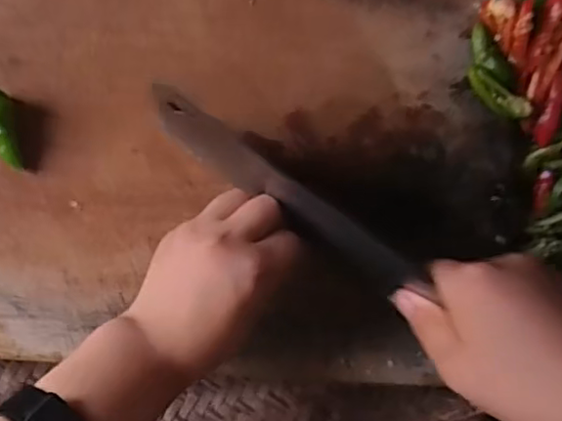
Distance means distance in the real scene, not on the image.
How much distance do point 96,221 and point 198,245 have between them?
9.2cm

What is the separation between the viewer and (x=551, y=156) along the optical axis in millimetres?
419

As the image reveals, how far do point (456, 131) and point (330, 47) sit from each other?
92 mm

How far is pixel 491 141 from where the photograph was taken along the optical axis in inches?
16.31

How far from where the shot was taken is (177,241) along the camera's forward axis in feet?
1.081

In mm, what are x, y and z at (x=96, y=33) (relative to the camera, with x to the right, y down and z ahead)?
(-114, -108, 384)

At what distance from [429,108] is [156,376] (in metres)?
0.233

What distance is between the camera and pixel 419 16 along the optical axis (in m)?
0.413

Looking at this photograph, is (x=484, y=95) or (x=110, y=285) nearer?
(x=110, y=285)

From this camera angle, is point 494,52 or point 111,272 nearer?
point 111,272

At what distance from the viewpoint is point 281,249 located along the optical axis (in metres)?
0.329

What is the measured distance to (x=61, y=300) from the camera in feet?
1.203

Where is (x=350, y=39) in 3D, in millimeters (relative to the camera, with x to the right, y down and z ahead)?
(40, -103, 406)

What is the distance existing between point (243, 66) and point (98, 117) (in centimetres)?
9.5

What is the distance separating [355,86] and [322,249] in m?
0.107

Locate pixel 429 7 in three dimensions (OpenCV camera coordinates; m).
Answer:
(0.087, -0.121, 0.414)

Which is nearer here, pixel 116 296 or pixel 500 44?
pixel 116 296

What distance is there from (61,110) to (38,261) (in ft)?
0.308

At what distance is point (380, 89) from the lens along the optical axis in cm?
40.6

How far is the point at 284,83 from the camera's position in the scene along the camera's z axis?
400mm

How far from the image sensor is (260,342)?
390mm
